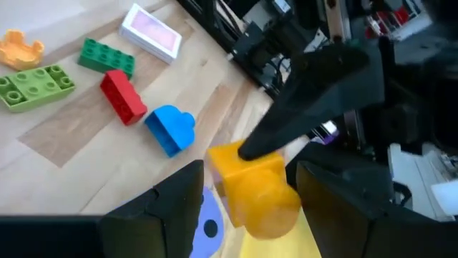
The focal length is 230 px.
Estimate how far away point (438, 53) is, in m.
0.137
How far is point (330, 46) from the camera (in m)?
0.125
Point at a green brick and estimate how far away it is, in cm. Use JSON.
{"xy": [102, 58], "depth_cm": 29.4}
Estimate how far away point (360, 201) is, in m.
0.068
